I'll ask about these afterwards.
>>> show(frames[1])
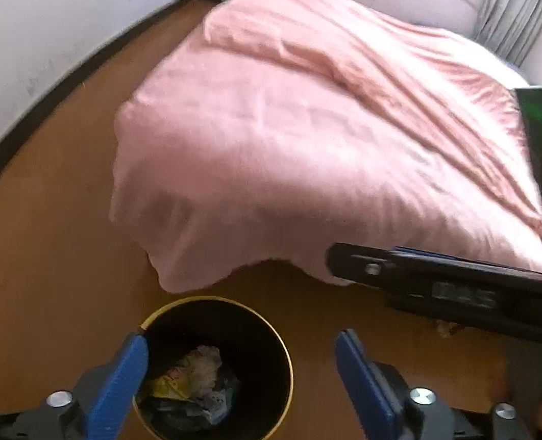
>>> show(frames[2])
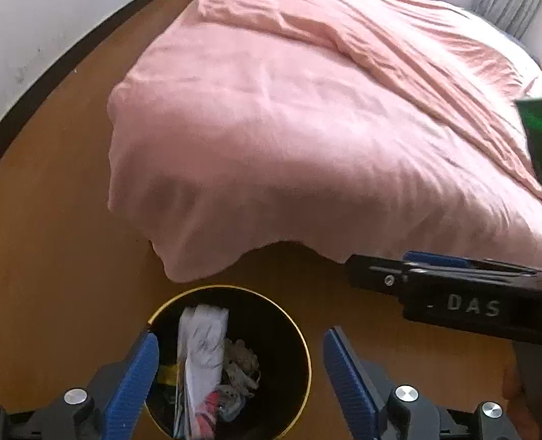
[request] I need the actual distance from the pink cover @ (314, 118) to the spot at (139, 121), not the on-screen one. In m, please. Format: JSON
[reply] {"value_m": 0.221}
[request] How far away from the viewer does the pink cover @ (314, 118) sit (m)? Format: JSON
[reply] {"value_m": 0.402}
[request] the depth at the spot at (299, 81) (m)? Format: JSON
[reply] {"value_m": 0.474}
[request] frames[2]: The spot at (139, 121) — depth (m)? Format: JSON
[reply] {"value_m": 0.342}
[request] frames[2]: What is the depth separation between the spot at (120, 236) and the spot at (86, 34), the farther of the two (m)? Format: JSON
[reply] {"value_m": 0.314}
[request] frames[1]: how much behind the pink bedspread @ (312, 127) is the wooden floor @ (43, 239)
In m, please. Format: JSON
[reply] {"value_m": 0.138}
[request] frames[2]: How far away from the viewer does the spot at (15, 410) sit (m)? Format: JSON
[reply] {"value_m": 0.388}
